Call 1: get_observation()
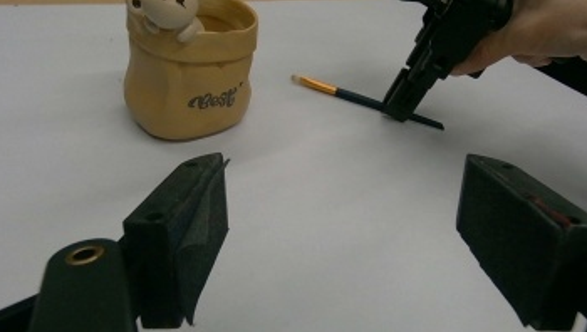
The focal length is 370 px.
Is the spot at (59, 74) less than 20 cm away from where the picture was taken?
no
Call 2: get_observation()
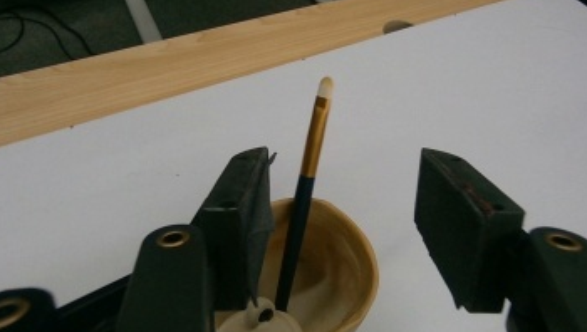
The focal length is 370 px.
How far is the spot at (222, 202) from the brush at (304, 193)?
approximately 8.6 cm
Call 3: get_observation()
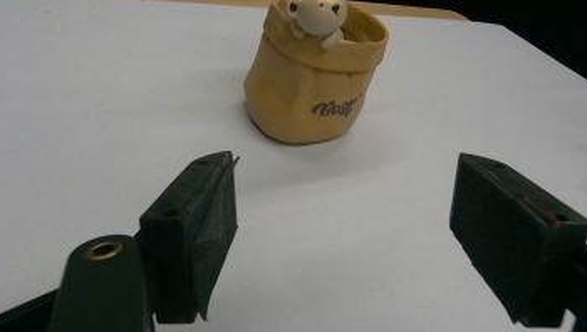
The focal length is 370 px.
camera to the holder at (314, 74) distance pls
approximately 21.4 cm
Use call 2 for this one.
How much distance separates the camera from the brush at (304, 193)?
approximately 16.0 cm
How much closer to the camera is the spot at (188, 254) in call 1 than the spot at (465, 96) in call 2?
25.8 cm
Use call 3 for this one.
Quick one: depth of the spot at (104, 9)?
approximately 32.0 cm
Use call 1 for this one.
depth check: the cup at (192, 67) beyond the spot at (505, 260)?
yes
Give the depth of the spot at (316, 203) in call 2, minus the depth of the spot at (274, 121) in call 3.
-6.4 cm
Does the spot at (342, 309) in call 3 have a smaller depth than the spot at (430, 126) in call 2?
yes
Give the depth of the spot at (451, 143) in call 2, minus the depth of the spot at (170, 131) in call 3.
7.1 cm
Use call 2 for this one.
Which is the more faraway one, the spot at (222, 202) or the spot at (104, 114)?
the spot at (104, 114)
